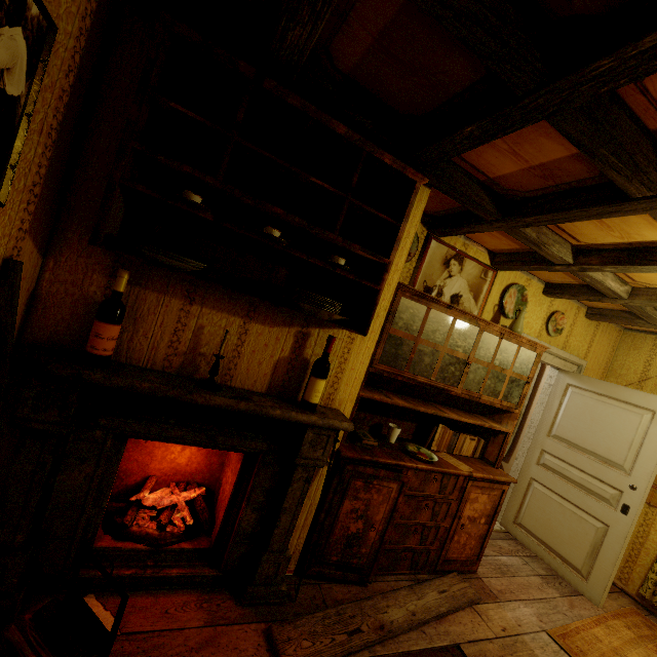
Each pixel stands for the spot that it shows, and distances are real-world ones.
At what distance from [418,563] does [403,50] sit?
11.3ft

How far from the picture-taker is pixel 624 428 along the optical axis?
10.9ft

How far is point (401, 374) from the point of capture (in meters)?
2.48

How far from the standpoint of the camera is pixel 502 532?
13.2 feet

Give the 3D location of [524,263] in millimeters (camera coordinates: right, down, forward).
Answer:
(1745, -582, 2932)

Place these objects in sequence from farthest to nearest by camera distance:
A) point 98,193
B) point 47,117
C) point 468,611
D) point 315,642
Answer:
point 468,611 → point 315,642 → point 98,193 → point 47,117

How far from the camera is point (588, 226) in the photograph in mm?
2154

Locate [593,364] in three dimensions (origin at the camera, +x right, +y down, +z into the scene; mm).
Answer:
(3386, 465, 4191)

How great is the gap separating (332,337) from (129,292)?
3.59 feet

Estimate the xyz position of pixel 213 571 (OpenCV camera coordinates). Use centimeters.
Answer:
(-72, 150, 204)

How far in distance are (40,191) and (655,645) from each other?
17.9 feet

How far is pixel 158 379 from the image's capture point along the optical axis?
5.40 ft

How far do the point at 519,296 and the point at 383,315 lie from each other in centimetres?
207

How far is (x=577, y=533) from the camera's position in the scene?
3424mm

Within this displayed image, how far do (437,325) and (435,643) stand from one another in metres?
2.14

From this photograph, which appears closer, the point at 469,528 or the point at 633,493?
the point at 469,528

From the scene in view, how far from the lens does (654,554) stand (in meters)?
3.50

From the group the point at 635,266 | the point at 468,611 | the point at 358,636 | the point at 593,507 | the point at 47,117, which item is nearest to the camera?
the point at 47,117

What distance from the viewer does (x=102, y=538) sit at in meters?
1.91

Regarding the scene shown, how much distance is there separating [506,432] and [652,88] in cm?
275

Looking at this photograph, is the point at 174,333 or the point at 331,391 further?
the point at 331,391

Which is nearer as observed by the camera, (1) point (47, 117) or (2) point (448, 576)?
(1) point (47, 117)

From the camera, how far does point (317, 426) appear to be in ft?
6.50
